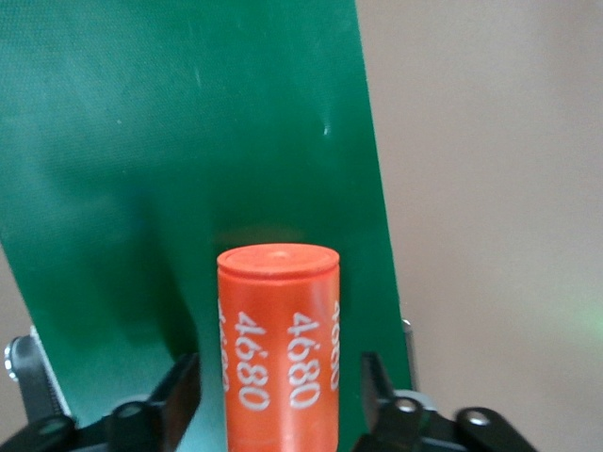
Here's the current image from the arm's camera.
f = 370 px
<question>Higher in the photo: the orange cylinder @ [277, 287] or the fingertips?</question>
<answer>The orange cylinder @ [277, 287] is higher in the photo.</answer>
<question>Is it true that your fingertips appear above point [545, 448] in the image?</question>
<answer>Yes.</answer>
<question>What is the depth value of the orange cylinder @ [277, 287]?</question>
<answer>It's about 4.5 inches away.</answer>
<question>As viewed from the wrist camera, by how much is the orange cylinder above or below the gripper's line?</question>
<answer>Nudge it 1.9 inches up.</answer>
